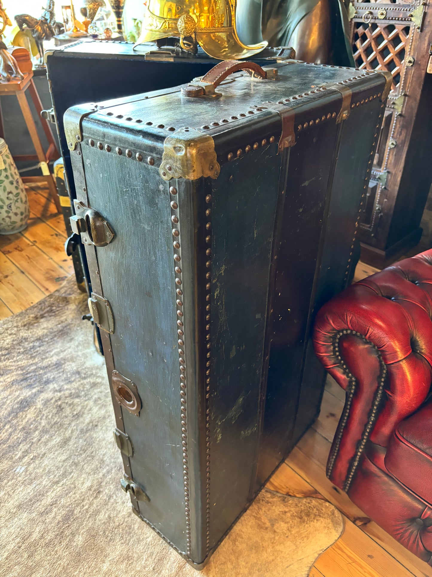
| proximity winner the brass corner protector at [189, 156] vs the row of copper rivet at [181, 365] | The brass corner protector. |
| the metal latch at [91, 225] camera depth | 1060 mm. |
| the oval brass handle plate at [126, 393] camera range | 1261 mm. |
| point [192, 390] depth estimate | 1078 mm. |
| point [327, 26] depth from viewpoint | 1681 mm. |
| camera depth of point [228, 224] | 974 mm. |
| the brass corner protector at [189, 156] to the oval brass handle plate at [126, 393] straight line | 591 mm. |
